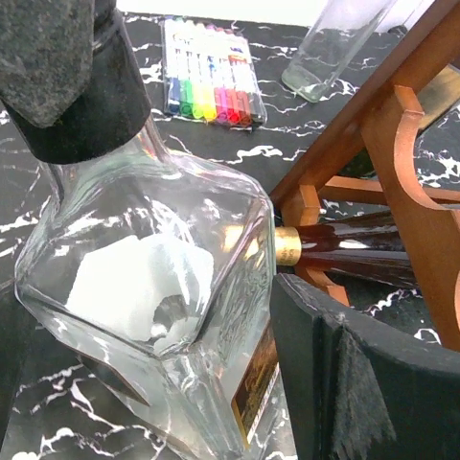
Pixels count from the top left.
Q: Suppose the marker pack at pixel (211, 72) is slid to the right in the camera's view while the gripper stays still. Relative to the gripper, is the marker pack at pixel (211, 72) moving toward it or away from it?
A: away from it
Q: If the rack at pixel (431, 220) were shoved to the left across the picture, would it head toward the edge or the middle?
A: the middle
